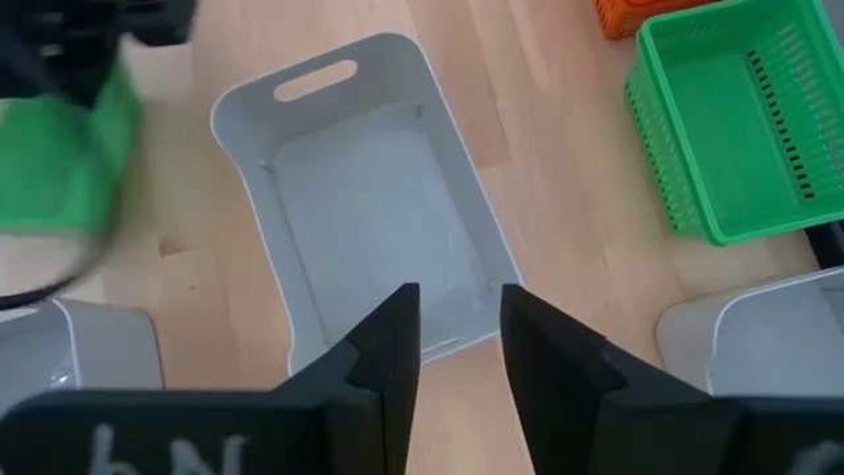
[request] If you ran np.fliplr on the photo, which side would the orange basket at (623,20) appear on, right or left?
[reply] left
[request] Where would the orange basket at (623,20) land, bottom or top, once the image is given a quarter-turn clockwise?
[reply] bottom
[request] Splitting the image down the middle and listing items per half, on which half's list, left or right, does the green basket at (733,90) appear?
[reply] right
